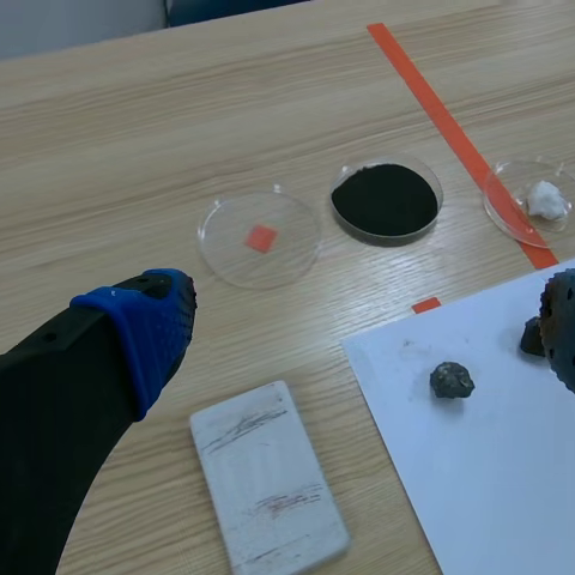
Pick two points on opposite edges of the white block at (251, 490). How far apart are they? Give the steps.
Real size ≈ 6.1 cm
Edge pixels: (213, 506), (319, 464)
Apparent size = √((319 - 213)² + (506 - 464)²) = 114 px
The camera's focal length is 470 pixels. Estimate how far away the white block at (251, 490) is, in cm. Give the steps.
Depth = focal length · real size / apparent size = 470 · 6.1 / 114 = 25.1 cm
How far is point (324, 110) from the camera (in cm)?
43.0
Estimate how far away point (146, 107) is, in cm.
42.7
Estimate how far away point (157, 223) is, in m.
0.362
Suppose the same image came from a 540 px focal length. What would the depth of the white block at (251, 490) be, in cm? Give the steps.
Depth = focal length · real size / apparent size = 540 · 6.1 / 114 = 28.9 cm
